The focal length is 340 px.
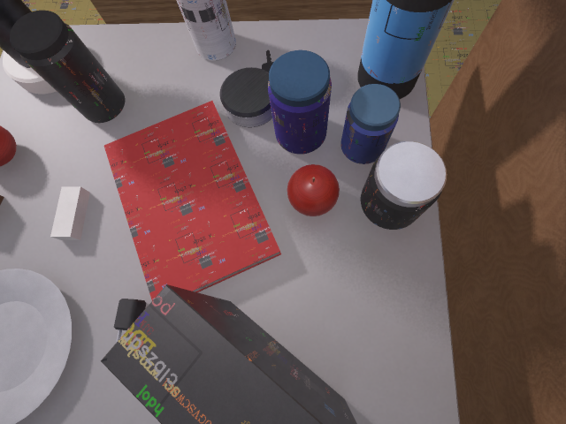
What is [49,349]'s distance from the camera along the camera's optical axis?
43.0 cm

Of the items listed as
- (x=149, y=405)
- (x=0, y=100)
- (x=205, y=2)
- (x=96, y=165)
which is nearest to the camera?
(x=149, y=405)

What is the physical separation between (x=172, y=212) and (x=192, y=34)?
0.270 m

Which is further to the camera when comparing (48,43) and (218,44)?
(218,44)

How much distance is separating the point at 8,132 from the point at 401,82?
0.566 meters

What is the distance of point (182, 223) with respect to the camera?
1.479 feet

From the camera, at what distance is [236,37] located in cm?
56.8

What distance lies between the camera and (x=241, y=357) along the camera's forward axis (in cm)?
22.0

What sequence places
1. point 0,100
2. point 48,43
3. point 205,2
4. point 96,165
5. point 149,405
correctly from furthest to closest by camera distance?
point 0,100, point 96,165, point 205,2, point 48,43, point 149,405

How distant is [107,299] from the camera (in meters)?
0.451

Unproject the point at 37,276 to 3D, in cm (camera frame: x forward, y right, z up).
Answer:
(44.8, -31.9, -8.3)

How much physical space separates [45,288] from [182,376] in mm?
332

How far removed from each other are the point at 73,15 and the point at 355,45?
1.622 m

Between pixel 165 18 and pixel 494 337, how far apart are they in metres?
0.998

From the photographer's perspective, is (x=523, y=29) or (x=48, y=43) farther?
(x=523, y=29)

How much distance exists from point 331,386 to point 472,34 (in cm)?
154.4

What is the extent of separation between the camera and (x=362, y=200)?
0.451m

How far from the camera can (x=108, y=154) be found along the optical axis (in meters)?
0.490

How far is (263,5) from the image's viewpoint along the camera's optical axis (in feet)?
2.742

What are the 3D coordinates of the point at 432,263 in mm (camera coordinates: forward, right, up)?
(438, 190, -66)

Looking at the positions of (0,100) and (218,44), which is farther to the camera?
(0,100)

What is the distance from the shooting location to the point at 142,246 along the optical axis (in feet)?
1.460

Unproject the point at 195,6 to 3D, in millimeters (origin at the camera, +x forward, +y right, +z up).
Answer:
(457, -115, 272)
